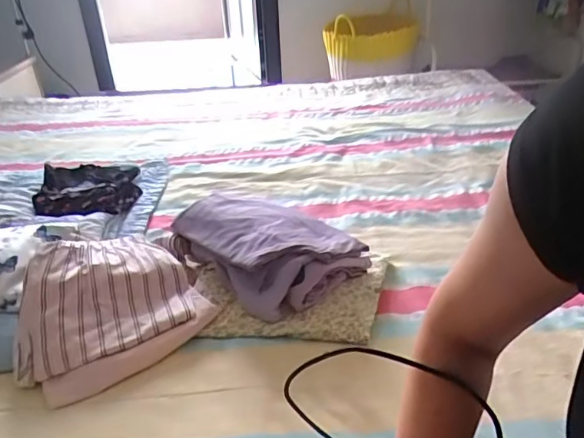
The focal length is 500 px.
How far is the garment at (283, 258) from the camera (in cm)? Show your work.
Edges: (177, 216), (331, 288)
True size ≈ 28.4 cm
Size in pixels = √((331 − 177)² + (288 − 216)²) = 170 px
Depth = focal length × true size / size in pixels = 500 × 28.4 / 170 = 83.5 cm
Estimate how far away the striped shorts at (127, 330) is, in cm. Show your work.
Edges: (17, 316), (215, 316)
True size ≈ 28.8 cm
Size in pixels = 215 − 17 = 198 px
Depth = focal length × true size / size in pixels = 500 × 28.8 / 198 = 72.7 cm
